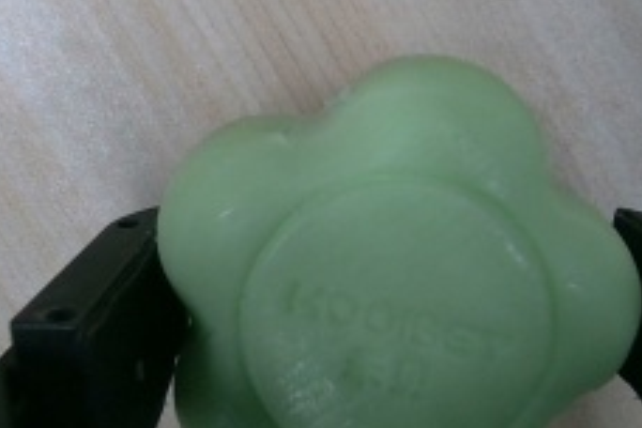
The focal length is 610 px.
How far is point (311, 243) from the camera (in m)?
0.060
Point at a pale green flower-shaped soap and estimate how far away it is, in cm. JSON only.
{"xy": [406, 288], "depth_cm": 6.0}
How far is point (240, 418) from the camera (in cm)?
6.8
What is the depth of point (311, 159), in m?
0.062
